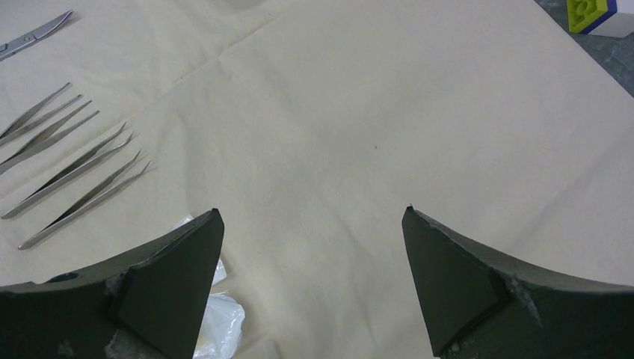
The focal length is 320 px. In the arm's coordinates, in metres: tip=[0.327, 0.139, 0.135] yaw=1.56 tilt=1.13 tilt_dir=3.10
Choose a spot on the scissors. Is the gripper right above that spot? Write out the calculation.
Scissors: pixel (22, 43)
Spot straight below the gripper: (302, 235)
Error right in the image: about -0.257 m
Error up in the image: about 0.170 m
Image right, in the arm's axes = (cos(yaw), sin(yaw)) = (cos(1.56), sin(1.56)) = (0.011, 1.000)
Image up, in the arm's axes = (-sin(yaw), cos(yaw)) = (-1.000, 0.011)
Move = error right * image right + error up * image up = -0.257 * (0.011, 1.000) + 0.170 * (-1.000, 0.011) = (-0.173, -0.255) m
New position = tip + move = (0.327, 0.139) + (-0.173, -0.255) = (0.154, -0.116) m
Length of the move = sqrt((-0.173)^2 + (-0.255)^2) = 0.308 m
Lined up (within 0.02 m)? 0.308 >= 0.02, so no
